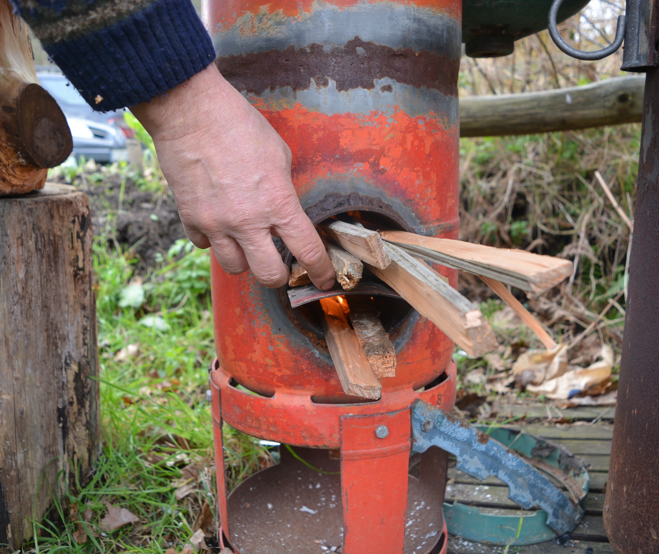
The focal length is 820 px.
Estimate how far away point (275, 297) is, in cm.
84.5
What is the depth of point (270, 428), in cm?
86.5
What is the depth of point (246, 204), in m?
0.72
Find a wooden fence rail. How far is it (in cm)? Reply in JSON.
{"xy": [553, 109], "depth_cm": 159.5}
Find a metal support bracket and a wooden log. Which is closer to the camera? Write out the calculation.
Metal support bracket: pixel (496, 465), depth ≈ 90.6 cm
Wooden log: pixel (486, 261), depth ≈ 65.2 cm
Compare the depths: 65.2 < 90.6
Answer: wooden log
